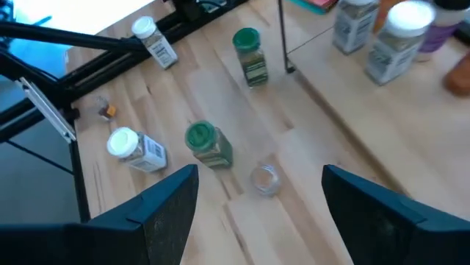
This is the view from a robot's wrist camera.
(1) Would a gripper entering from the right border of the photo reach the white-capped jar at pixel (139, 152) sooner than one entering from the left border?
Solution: no
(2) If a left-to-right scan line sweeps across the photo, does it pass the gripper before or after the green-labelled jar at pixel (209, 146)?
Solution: after
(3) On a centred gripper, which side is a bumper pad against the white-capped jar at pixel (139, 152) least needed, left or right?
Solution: right
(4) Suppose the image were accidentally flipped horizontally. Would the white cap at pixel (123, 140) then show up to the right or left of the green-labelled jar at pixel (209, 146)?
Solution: right
